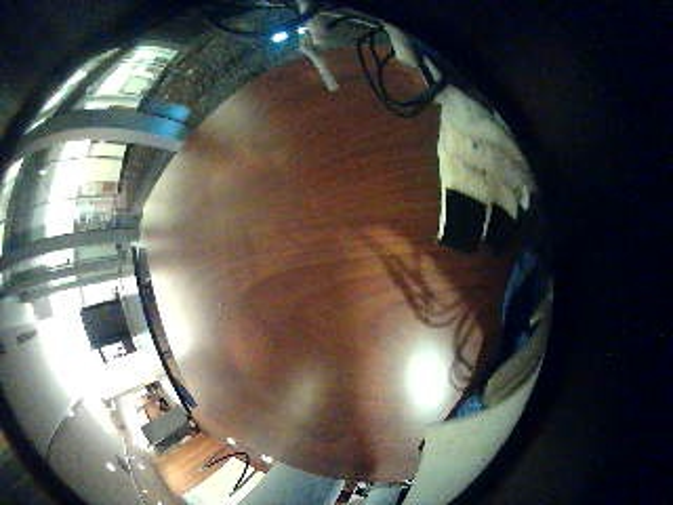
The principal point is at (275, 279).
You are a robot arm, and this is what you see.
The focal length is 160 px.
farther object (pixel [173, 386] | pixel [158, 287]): Pixel [173, 386]
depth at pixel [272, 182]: 113 millimetres
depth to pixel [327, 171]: 90 millimetres
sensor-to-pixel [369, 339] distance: 95 millimetres
